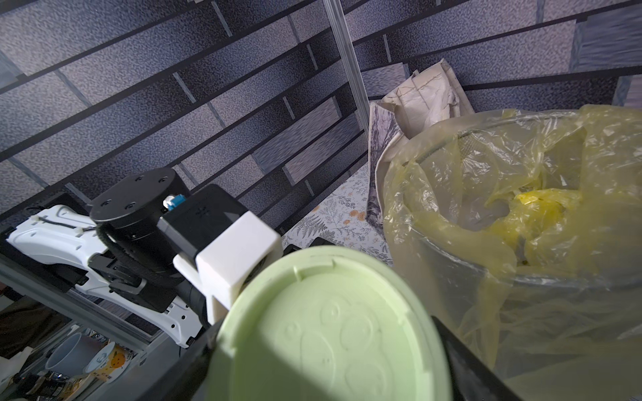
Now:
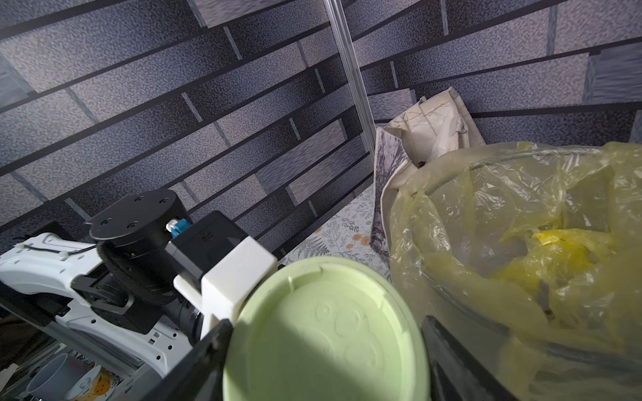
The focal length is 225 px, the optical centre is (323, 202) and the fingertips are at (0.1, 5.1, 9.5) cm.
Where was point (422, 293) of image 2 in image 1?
[411, 246]
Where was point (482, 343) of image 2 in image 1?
[461, 281]
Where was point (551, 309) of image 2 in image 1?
[526, 258]
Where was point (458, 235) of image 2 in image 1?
[446, 199]
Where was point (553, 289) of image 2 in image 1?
[529, 240]
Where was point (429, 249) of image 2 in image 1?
[419, 209]
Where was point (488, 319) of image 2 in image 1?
[467, 261]
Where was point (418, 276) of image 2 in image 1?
[408, 231]
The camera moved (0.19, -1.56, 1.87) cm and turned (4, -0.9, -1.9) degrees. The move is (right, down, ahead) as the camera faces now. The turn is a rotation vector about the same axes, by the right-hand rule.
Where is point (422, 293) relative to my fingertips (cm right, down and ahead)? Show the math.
In image 1: (411, 246)
Lens distortion: small, but non-square pixels can throw off triangulation
Estimated depth ≈ 19.3 cm
Right of the camera ≈ 8.5 cm
Down from the camera ≈ 7.3 cm
Offset = (right, down, depth) − fingertips = (8.5, 7.3, 19.3) − (0.1, 5.1, 9.5) = (8.4, 2.2, 9.8) cm
Between the fingers? no
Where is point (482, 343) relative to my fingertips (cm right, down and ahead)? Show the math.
In image 1: (461, 281)
Lens distortion: small, but non-square pixels can throw off triangulation
Estimated depth ≈ 15.6 cm
Right of the camera ≈ 11.0 cm
Down from the camera ≈ 9.2 cm
Offset = (right, down, depth) − fingertips = (11.0, 9.2, 15.6) − (0.1, 5.1, 9.5) = (10.9, 4.1, 6.1) cm
Between the fingers? no
